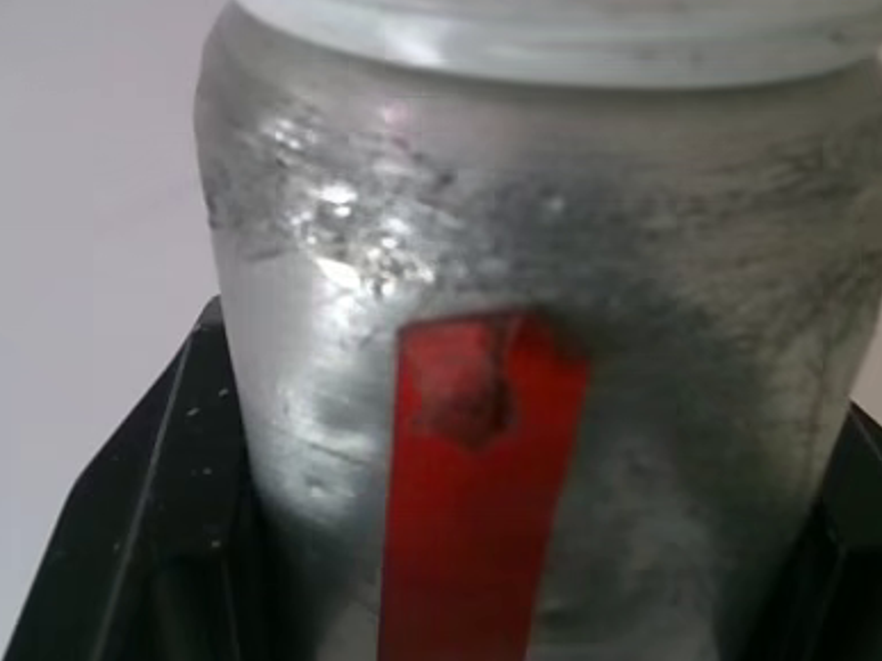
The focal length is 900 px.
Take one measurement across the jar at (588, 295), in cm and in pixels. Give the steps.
True size ~ 4.3 cm
Endpoints: (219, 270), (874, 315)
Apparent size = sqrt((874 - 219)**2 + (315 - 270)**2) = 657 px
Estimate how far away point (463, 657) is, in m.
0.06
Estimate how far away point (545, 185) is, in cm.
5.1
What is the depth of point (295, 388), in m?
0.06
